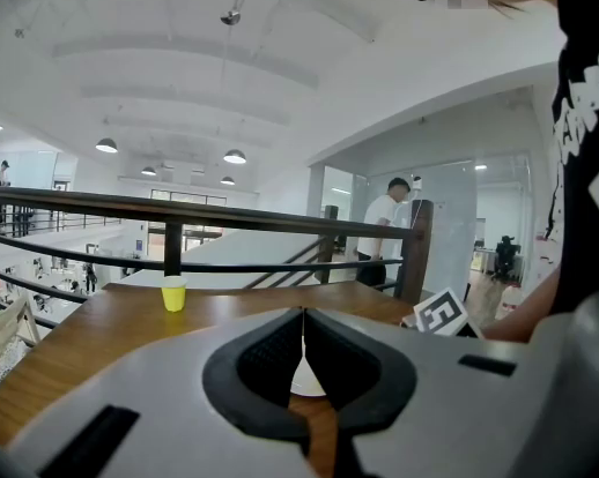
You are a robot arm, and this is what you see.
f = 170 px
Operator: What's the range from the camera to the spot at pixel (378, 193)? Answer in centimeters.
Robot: 387cm
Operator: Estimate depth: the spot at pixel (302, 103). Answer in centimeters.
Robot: 310cm
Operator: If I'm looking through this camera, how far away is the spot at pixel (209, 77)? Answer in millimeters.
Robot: 2301mm
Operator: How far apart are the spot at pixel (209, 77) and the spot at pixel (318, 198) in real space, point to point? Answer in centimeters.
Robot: 331cm
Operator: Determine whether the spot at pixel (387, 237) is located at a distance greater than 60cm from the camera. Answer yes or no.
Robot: Yes
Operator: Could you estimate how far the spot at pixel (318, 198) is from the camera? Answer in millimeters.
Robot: 3585mm
